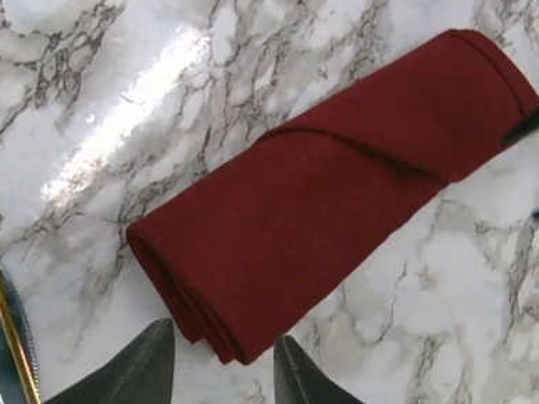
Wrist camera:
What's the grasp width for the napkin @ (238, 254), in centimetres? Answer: 8 centimetres wide.
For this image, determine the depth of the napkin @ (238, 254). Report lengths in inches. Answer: It's 10 inches away.
